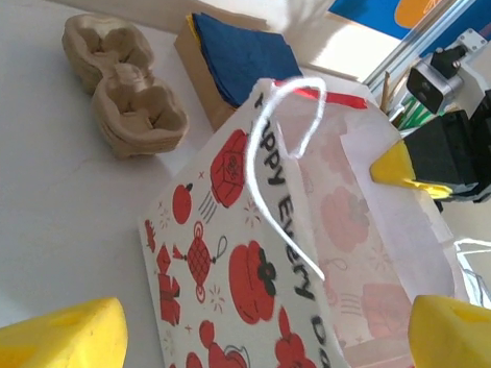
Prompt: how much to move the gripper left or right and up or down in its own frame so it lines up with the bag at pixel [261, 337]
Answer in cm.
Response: left: 0.2 centimetres, down: 13.7 centimetres

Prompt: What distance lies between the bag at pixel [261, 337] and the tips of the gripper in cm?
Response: 17.9 centimetres

